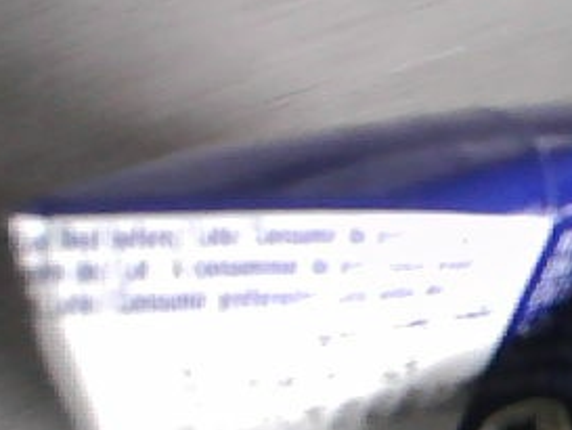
### Is it the case that point (499, 225) is closer to the camera than point (313, 51)? True or false?
true

### Is it the case that point (570, 84) is closer to the camera than point (355, 277)? True or false?
false

### Is it the case that point (338, 332) is closer to the camera than point (3, 162)? True or false?
true

### From the camera, how far is point (223, 267)? I need it in mm. A rough figure will do.
63 millimetres

### distance point (355, 277) and point (499, 225)
I need it in mm. A rough figure will do.
10 millimetres

